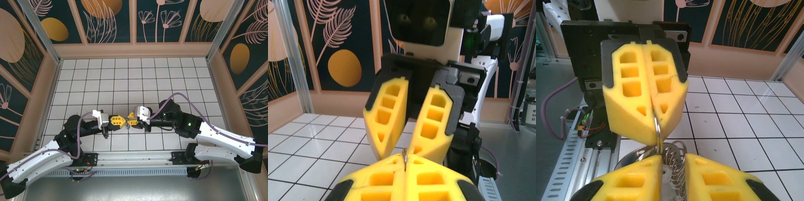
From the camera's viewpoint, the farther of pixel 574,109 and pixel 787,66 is pixel 787,66.
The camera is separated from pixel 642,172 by 7.1 cm.
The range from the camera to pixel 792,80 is 77.1 cm.
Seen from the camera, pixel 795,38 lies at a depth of 70.2 cm.
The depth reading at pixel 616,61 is 9.8 cm.
